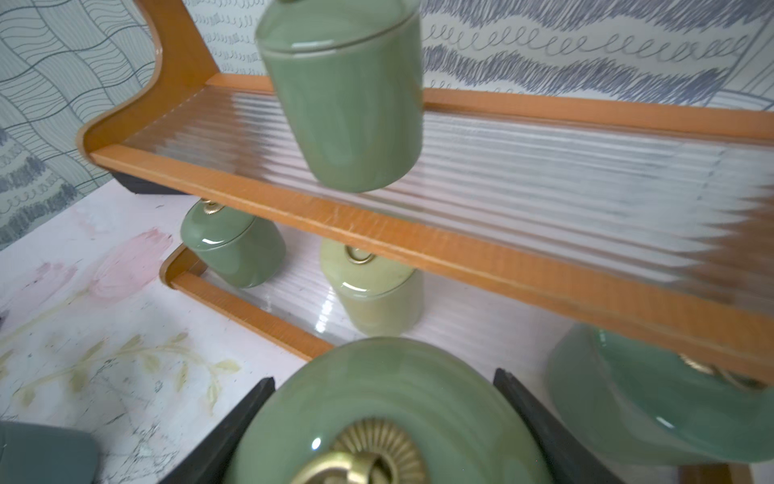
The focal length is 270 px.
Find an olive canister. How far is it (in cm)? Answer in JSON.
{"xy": [340, 49], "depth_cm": 10.2}
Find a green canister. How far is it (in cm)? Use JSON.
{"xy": [377, 286], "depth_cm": 18.1}
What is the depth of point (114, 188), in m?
0.489
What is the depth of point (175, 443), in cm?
23.5
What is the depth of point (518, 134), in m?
0.173
